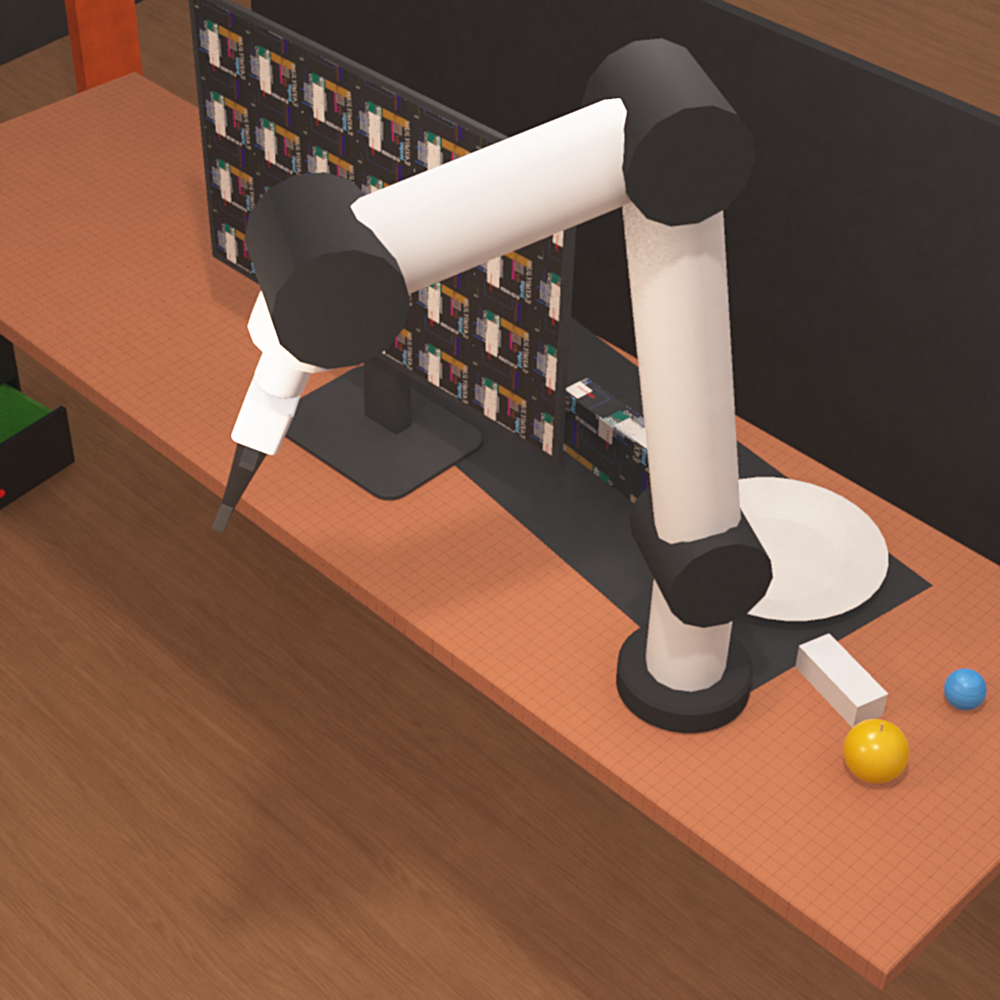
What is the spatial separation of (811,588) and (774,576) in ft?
0.140

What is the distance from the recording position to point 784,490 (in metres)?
2.108

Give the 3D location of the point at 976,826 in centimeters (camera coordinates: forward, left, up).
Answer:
(175.7, -45.9, -31.4)

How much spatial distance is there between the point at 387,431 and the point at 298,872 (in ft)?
2.518

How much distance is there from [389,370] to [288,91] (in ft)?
1.115

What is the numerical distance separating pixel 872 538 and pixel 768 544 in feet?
0.379

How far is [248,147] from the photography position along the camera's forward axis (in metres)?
2.103

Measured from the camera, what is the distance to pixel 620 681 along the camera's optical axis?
1.859 m

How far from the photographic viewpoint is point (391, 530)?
2.067 m

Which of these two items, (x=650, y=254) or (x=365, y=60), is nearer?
(x=650, y=254)

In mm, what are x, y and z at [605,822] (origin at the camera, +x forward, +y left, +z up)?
(2701, -156, -477)

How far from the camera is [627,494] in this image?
2.115m

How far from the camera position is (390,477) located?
2.123m

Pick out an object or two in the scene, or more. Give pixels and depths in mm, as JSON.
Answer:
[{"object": "box", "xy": [607, 438], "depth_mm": 2101}, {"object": "block", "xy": [841, 680], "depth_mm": 1859}]

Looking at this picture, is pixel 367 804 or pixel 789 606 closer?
pixel 789 606

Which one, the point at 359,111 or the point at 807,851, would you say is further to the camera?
the point at 359,111

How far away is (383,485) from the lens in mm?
2111

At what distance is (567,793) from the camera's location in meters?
2.742
